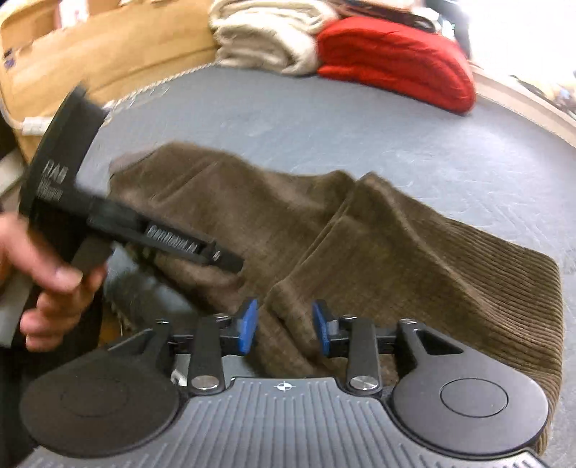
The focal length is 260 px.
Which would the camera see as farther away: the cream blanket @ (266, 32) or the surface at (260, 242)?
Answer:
The cream blanket @ (266, 32)
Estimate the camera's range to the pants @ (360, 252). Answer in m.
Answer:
0.267 metres
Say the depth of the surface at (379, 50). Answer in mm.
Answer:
687 millimetres
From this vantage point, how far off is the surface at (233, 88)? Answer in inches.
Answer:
32.2 inches
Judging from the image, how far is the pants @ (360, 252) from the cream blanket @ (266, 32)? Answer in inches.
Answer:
39.5 inches
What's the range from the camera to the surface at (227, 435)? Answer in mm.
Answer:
42 millimetres
